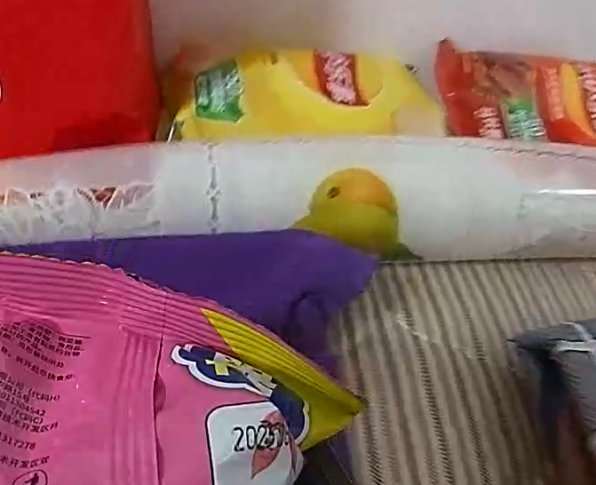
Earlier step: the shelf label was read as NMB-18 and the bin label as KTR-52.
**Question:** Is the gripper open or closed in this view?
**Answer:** Can't tell from this view

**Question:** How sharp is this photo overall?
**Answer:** It is rather soft and slightly blurry, especially toward the back.

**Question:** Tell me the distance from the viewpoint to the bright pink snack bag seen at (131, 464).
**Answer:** Approximately 0.082 metres

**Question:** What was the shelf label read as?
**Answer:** NMB-18

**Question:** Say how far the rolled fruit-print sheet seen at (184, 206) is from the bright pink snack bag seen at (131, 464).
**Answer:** Approximately 0.149 metres

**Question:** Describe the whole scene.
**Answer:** Several colourful snack packets lie around a white, printed, roll-like item that stretches across the view. A pink packet and something purple are in front, with yellow and red-orange packets behind. A beige and brown striped surface shows at the lower right, with a dark grey item at the edge.

